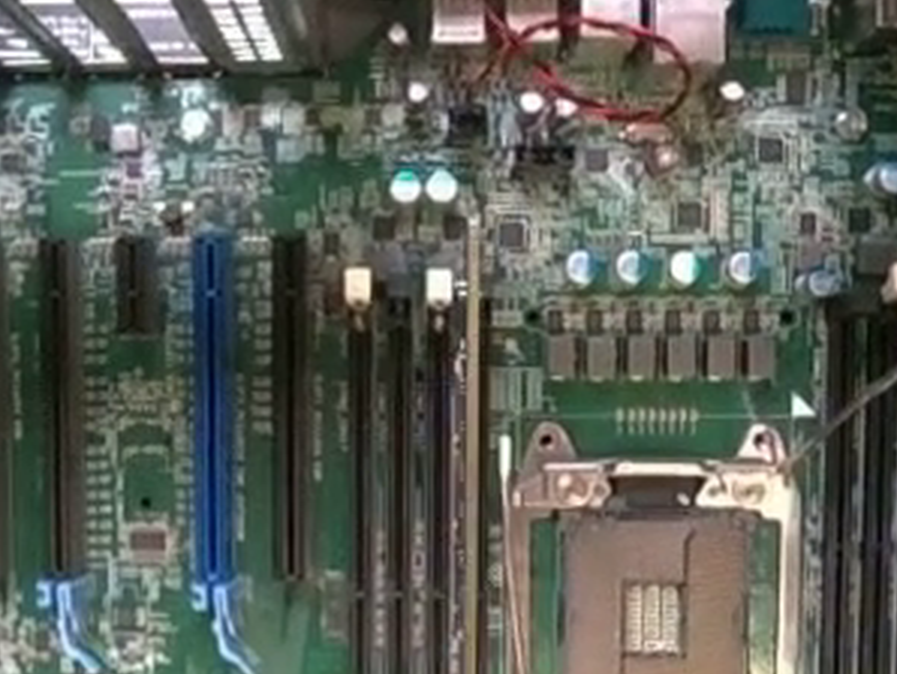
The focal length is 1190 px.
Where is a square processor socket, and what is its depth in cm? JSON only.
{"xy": [654, 588], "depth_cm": 31.2}
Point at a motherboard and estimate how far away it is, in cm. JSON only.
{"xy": [320, 446], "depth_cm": 31.4}
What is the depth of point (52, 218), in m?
0.31
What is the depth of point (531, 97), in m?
0.30
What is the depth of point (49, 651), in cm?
32.2
